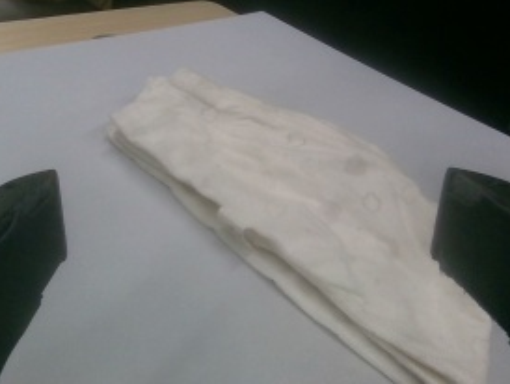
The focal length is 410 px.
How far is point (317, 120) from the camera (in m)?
0.310
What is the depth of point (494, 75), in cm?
59.8
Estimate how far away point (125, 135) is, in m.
0.265
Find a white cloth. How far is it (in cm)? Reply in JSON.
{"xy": [304, 196], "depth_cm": 25.7}
